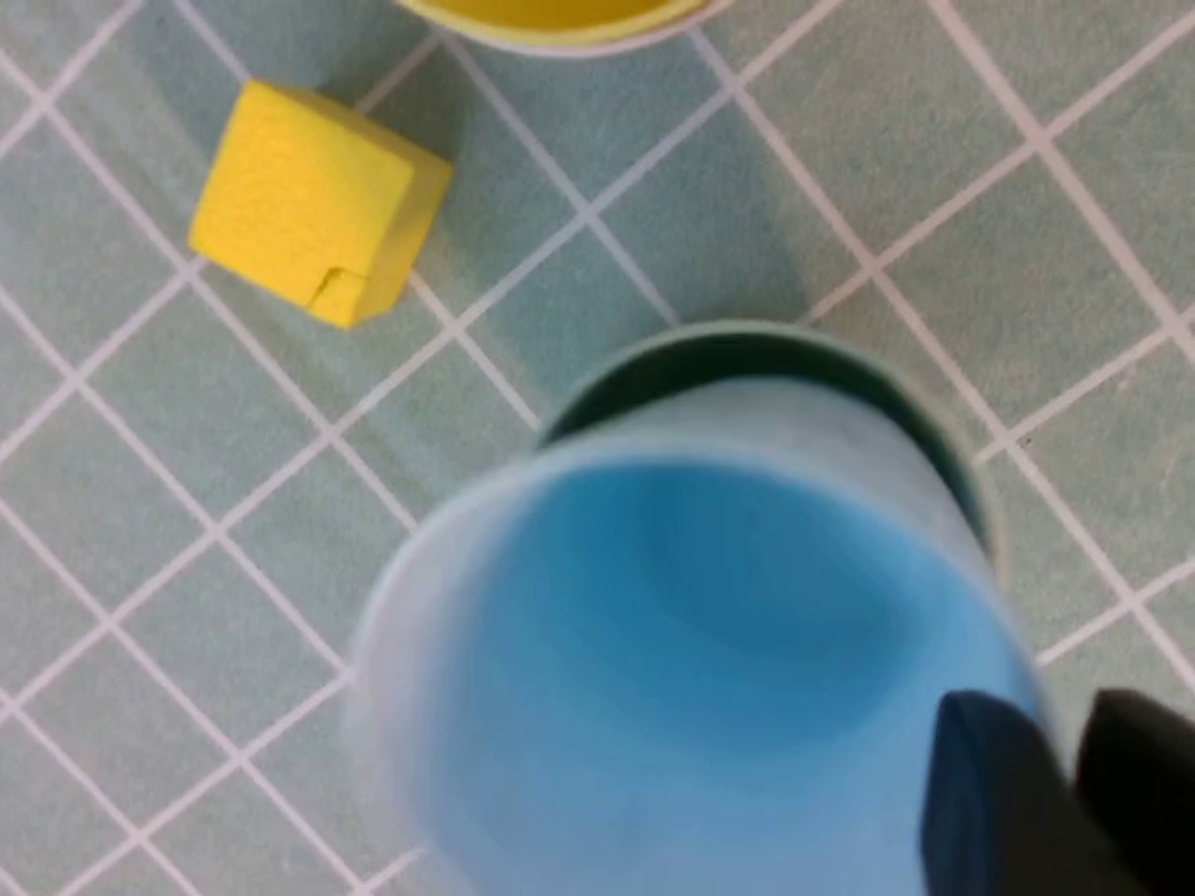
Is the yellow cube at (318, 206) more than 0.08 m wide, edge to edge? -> No.
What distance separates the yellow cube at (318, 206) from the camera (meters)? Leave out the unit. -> 0.25
